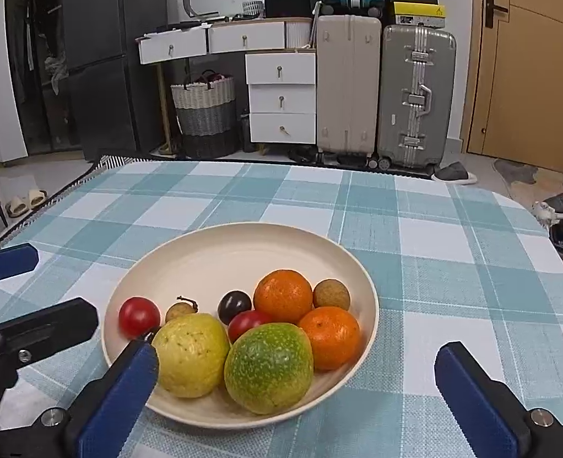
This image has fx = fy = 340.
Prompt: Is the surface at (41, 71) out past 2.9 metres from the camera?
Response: No.

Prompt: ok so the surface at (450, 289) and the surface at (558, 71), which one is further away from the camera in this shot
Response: surface at (558, 71)

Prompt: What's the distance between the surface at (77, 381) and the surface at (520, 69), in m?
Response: 2.34

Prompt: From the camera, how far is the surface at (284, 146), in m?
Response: 1.75

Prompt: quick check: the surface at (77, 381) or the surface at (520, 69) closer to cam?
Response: surface at (77, 381)

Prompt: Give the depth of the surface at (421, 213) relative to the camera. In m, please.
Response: 0.37

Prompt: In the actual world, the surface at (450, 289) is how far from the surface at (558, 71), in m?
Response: 2.22

